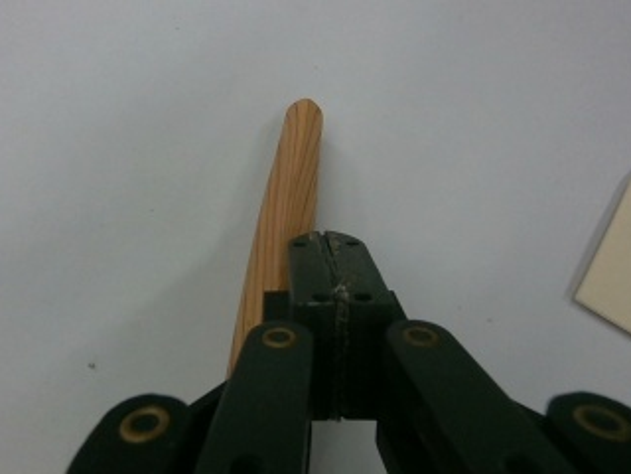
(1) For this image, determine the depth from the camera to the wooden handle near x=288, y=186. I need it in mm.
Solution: 111
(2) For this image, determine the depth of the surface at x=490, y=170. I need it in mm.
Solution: 144
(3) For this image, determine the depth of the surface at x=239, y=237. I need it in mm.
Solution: 133
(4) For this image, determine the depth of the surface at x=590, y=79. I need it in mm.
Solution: 157
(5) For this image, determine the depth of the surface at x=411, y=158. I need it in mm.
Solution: 144
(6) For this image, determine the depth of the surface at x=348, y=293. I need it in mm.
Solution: 80
